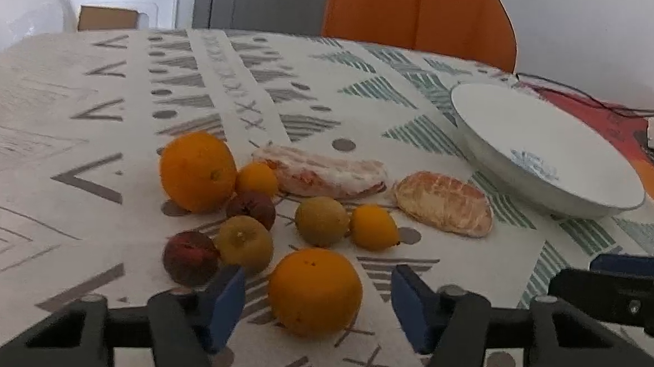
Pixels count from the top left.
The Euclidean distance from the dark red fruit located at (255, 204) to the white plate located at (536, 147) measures 0.305 metres.
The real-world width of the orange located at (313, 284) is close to 0.038 metres.
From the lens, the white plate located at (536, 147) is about 0.376 metres away.
